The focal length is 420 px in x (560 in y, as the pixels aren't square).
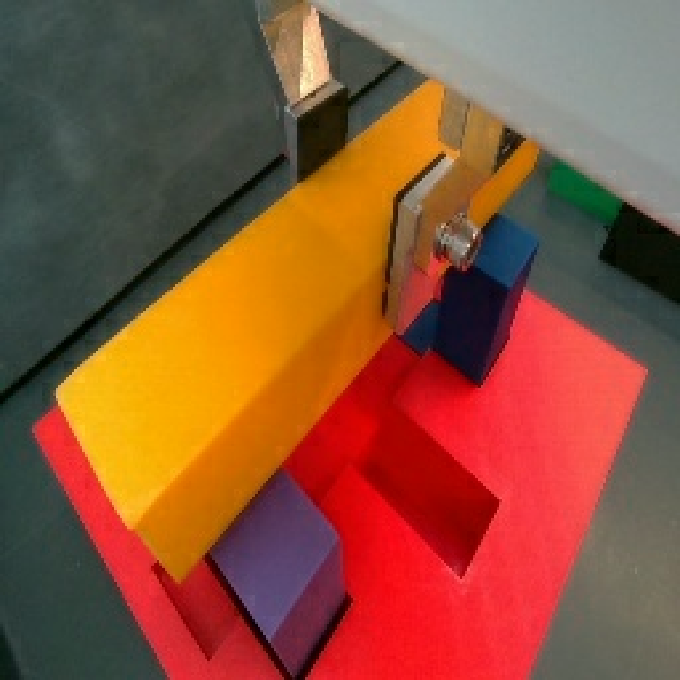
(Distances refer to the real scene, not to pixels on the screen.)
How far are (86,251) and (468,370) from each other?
28.4cm

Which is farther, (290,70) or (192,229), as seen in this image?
(192,229)

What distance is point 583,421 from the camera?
0.202 m

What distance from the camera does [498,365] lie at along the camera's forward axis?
220 millimetres

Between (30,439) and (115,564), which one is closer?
(115,564)

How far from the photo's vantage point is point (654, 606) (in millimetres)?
210

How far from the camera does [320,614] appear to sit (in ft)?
0.491

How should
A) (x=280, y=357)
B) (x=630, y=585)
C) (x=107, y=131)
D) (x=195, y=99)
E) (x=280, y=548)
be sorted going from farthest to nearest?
(x=195, y=99)
(x=107, y=131)
(x=630, y=585)
(x=280, y=548)
(x=280, y=357)

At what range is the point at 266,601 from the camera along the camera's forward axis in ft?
0.391

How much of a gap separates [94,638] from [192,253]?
221mm

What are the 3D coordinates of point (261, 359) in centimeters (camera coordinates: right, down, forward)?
(-1.8, 0.3, 10.4)

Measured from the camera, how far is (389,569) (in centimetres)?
17.5

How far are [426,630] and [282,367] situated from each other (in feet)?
0.365

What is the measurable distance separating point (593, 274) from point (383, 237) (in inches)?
10.65

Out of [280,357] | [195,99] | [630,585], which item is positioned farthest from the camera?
[195,99]

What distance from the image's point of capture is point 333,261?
0.120m

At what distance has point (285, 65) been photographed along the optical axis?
120mm

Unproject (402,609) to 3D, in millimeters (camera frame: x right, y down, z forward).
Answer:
(28, 81, 167)

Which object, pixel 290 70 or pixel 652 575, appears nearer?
pixel 290 70

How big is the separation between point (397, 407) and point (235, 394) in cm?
12.7

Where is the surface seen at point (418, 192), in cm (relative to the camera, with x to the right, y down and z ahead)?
(2.2, -2.9, 10.8)

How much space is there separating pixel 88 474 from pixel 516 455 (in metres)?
0.205

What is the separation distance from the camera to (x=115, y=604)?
22.3cm
